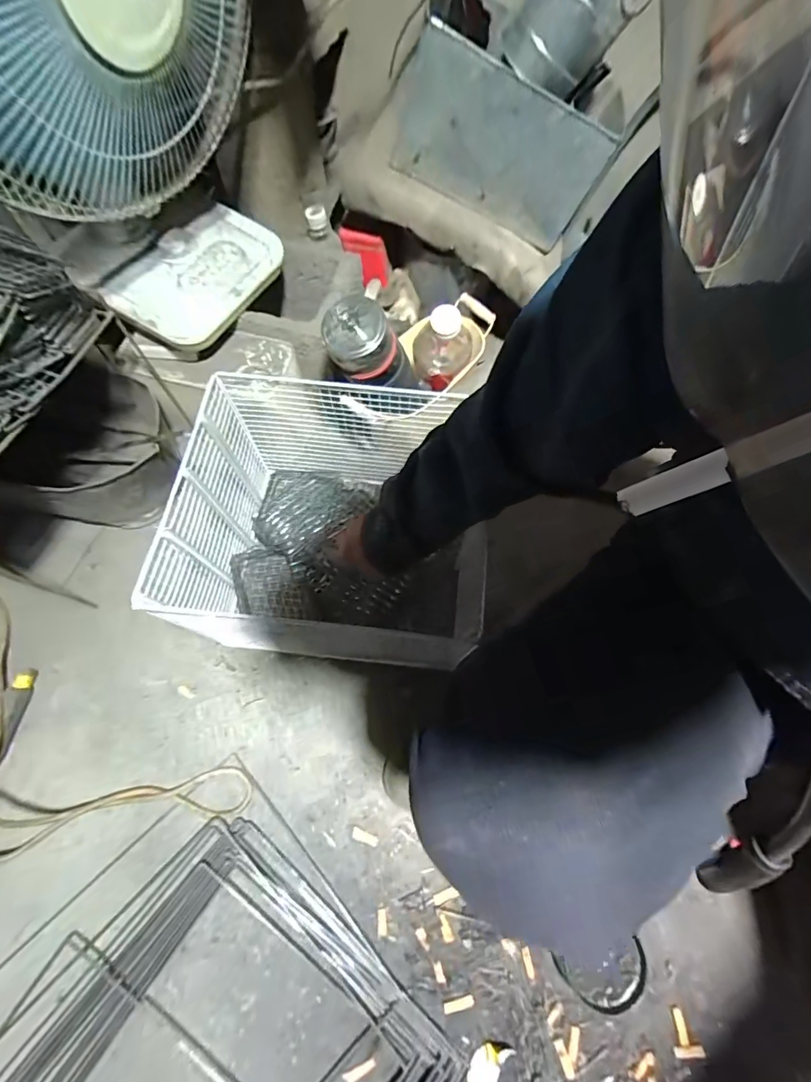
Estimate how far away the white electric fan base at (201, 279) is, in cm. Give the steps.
Endpoints: (139, 331), (264, 226)
Real size ≈ 23.8 cm
Size in the image = sqrt((264 - 139)^2 + (331 - 226)^2) = 163 px
Focal length ≈ 450 px
Depth = focal length * real size / size in the image = 450 * 23.8 / 163 = 65.7 cm
